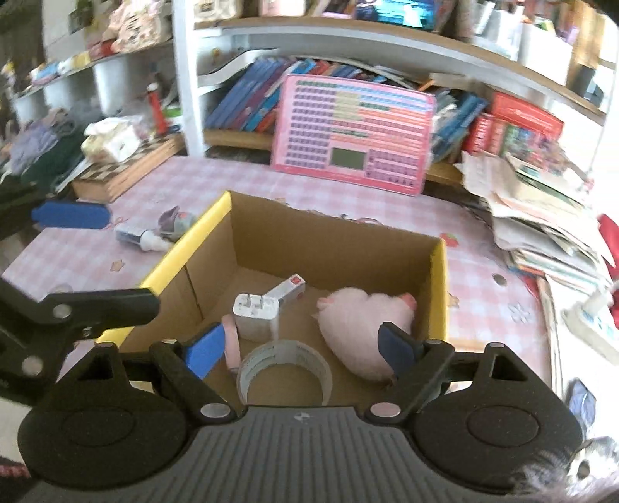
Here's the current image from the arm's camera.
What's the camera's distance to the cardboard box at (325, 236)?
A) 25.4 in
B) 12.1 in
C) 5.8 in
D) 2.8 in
B)
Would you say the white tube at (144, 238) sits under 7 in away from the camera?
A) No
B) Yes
A)
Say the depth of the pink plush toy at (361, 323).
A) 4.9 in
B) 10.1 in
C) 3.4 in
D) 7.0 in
B)
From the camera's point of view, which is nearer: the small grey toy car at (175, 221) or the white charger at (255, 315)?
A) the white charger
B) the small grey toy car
A)
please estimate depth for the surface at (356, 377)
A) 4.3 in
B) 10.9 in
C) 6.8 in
B)
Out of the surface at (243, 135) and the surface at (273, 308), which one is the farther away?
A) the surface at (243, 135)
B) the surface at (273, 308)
A)
